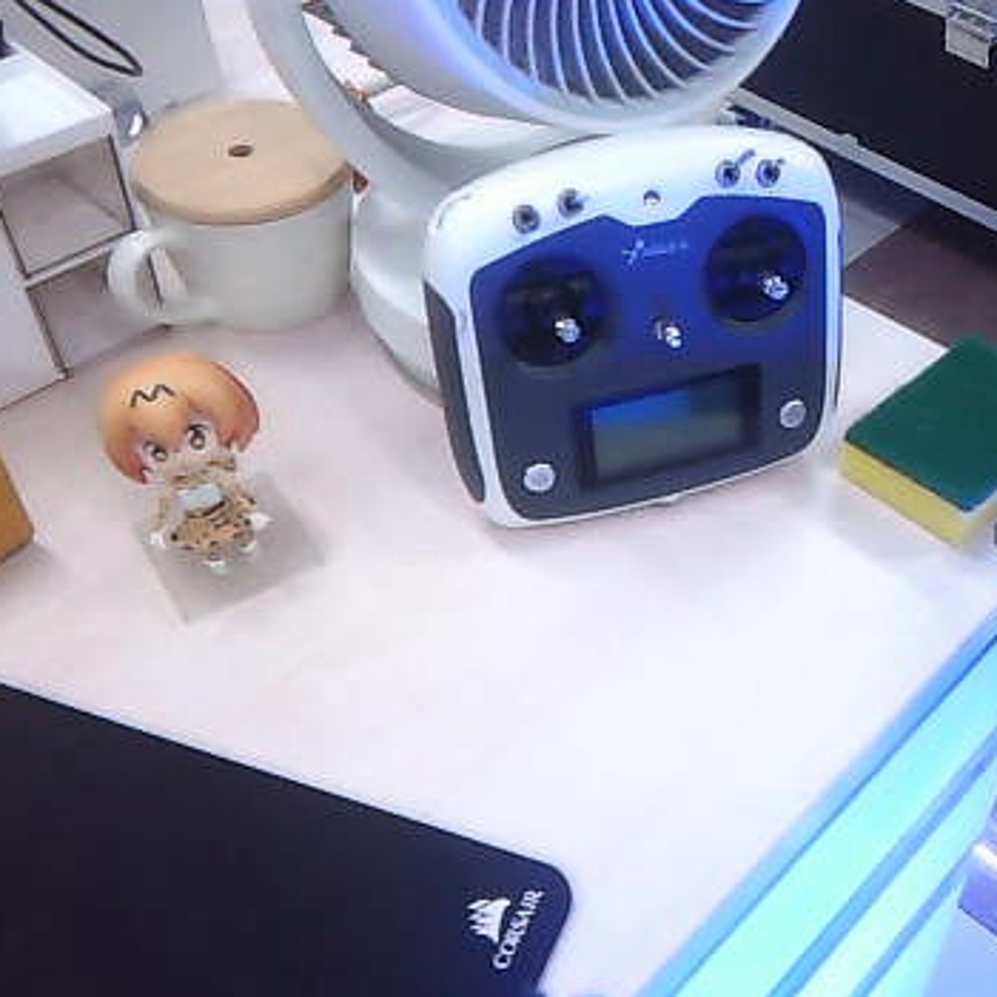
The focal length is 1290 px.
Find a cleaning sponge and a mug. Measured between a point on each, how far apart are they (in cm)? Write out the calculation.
Cleaning sponge: at (955, 440), depth ≈ 58.5 cm
Mug: at (257, 277), depth ≈ 63.9 cm
Gap across the image ≈ 34.4 cm
Depth gap = 63.9 - 58.5 = 5.4 cm
Straight-line distance = sqrt(gap across the image^2 + depth gap^2) = sqrt(34.4^2 + 5.4^2) = 34.8 cm
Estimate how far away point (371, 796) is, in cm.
48.0
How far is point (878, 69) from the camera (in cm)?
197.9
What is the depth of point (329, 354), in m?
0.66
